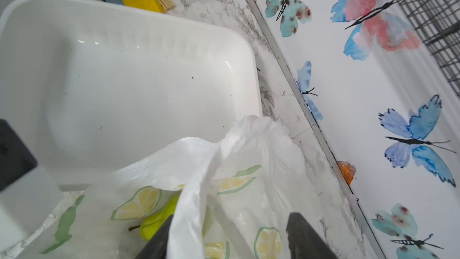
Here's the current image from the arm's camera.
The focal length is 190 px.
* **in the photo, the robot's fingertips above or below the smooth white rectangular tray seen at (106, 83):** Below
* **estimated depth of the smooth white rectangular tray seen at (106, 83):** 313 mm
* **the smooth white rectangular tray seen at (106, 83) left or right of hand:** Left
